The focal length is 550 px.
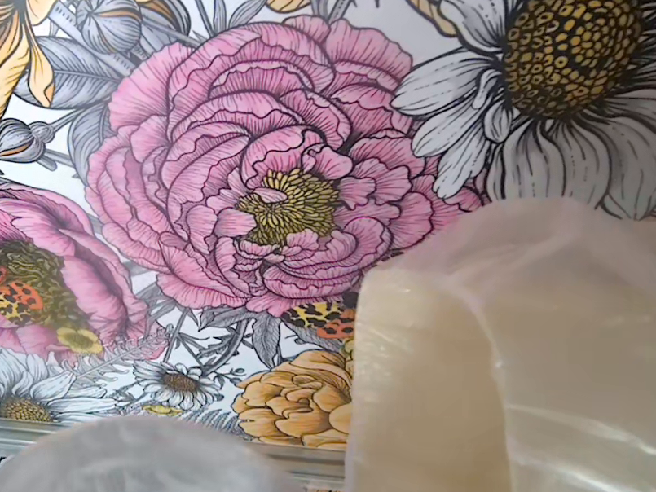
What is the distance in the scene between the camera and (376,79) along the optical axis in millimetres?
435

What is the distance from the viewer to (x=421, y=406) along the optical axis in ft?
1.19

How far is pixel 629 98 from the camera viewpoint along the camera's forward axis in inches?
18.48

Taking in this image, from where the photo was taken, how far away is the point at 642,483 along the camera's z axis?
0.518 ft

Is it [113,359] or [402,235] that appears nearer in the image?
[402,235]

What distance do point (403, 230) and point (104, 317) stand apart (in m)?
0.35

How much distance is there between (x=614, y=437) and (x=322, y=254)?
0.41m

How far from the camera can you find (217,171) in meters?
0.48

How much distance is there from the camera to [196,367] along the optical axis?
71.0cm

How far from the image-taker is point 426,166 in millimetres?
500

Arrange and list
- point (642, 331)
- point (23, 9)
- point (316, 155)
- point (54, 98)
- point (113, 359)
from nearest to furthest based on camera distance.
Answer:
point (642, 331), point (23, 9), point (54, 98), point (316, 155), point (113, 359)

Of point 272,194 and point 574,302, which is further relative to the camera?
point 272,194

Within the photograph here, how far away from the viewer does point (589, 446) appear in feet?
0.54

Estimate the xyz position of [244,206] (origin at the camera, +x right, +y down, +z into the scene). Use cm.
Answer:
(-7.8, -3.4, 51.4)

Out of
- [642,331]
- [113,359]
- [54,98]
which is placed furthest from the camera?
[113,359]

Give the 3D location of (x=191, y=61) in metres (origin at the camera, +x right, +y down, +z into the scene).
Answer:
(-0.101, -0.130, 0.403)

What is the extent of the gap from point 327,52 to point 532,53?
0.13 metres

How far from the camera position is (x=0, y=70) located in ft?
1.26

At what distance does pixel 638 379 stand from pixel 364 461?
22.9cm

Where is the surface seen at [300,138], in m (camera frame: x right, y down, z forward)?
(-0.025, -0.082, 0.466)

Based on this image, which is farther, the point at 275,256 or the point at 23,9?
the point at 275,256

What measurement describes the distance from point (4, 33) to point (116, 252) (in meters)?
0.25
